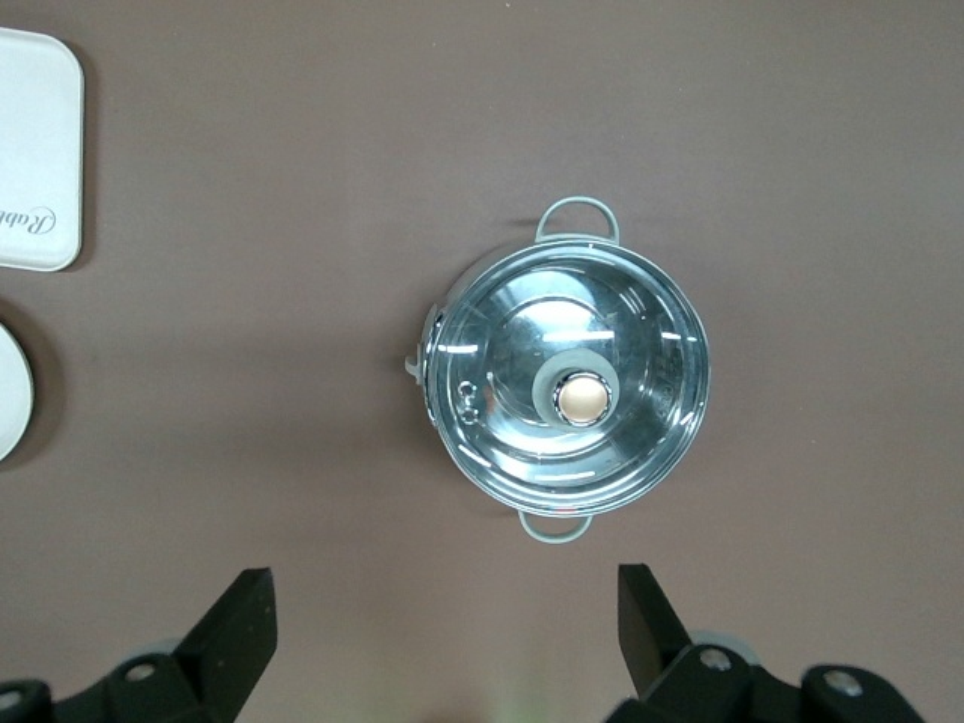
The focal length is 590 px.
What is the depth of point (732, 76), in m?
0.581
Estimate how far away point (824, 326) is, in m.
0.630
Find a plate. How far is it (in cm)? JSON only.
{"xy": [41, 76], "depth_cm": 54.8}
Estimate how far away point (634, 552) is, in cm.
66.6
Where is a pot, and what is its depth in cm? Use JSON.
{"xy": [561, 362], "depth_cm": 46.5}
